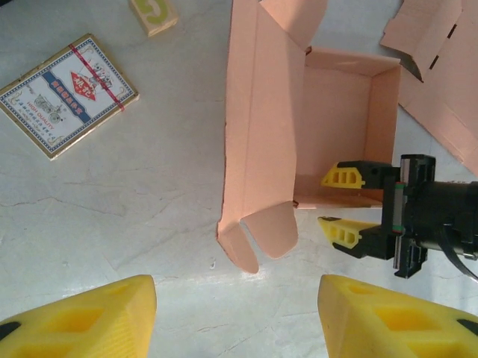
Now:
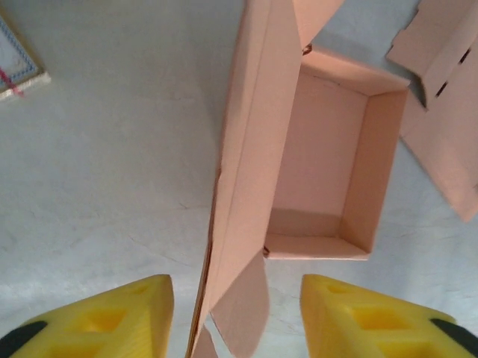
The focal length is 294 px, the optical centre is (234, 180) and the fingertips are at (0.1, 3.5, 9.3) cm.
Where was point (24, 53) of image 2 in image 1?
[126, 84]
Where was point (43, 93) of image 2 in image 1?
[136, 108]
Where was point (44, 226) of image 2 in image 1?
[142, 198]
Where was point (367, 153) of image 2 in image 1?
[374, 123]
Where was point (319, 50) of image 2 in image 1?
[319, 49]
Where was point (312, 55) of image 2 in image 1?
[314, 53]
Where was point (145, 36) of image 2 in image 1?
[194, 59]
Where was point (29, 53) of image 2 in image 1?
[128, 83]
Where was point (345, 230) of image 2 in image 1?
[365, 189]
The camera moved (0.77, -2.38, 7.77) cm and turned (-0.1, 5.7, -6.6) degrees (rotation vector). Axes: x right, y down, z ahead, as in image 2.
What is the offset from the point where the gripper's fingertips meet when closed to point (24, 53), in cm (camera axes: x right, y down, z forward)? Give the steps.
In image 1: (126, 84)
Lens distortion: small
Corrected for the turn = (126, 84) rotated by (0.1, -5.7, 6.6) degrees = (104, 65)
Disparity in x = 104 - 24 = 80 px
Pixels from centre = 104 - 234 = -130 px
Depth = (focal length * move right - pixels from centre * move ahead) / disparity = (294 * 0.77 - (-130) * 7.77) / 80 = (226.38 - (-1010.1)) / 80 = 1236.48 / 80 = 15.5 cm
Right of the camera: about -11.2 cm
Down from the camera: about -6.8 cm
From the fingertips = (right, down, depth) - fingertips = (-11.2, -6.8, 15.5) - (0.1, 3.5, 9.3) = (-11.3, -10.3, 6.2) cm
Between the fingers? no
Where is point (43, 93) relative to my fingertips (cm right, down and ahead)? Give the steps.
In image 1: (136, 108)
Lens distortion: small
Corrected for the turn = (136, 108) rotated by (0.1, -5.7, 6.6) degrees = (112, 92)
Disparity in x = 112 - 43 = 69 px
Pixels from centre = 112 - 234 = -122 px
Depth = (focal length * move right - pixels from centre * move ahead) / disparity = (294 * 0.77 - (-122) * 7.77) / 69 = (226.38 - (-947.94)) / 69 = 1174.32 / 69 = 17.0 cm
Right of the camera: about -11.2 cm
Down from the camera: about -5.1 cm
From the fingertips = (right, down, depth) - fingertips = (-11.2, -5.1, 17.0) - (0.1, 3.5, 9.3) = (-11.3, -8.6, 7.7) cm
Between the fingers? no
